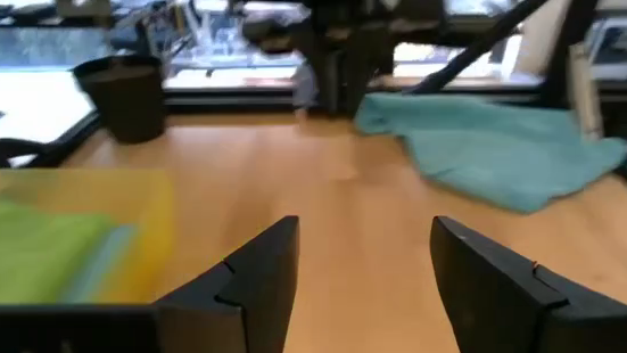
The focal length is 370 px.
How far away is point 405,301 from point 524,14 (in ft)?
1.51

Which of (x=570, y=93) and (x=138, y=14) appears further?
(x=138, y=14)

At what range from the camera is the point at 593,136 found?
20.02 inches

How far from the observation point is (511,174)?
0.44m

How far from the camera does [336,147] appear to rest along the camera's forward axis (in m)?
0.52

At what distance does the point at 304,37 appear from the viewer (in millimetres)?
340

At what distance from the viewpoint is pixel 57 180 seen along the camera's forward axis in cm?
34.4

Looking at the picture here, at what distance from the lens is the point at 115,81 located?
48.3 cm

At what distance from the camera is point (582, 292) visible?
0.06m

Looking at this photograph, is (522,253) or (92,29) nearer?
(522,253)

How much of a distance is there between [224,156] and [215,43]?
2732 mm

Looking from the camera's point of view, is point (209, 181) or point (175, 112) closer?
point (209, 181)

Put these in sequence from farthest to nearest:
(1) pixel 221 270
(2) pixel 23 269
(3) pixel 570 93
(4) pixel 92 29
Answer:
(4) pixel 92 29 → (3) pixel 570 93 → (2) pixel 23 269 → (1) pixel 221 270

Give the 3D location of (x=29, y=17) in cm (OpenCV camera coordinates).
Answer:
(-121.7, -68.1, 162.2)

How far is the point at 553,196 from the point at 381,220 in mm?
212

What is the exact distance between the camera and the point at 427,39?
339mm

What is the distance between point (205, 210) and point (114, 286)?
15.7cm

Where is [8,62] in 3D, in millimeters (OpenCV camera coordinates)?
(-2572, -967, 3209)

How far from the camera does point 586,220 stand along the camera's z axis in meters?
0.38

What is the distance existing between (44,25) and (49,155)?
4.969 feet

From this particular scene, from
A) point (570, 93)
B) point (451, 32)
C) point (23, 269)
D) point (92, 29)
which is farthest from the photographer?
point (92, 29)

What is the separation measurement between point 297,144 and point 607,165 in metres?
0.41

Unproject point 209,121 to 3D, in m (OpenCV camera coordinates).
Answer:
(-0.166, -0.089, 0.601)
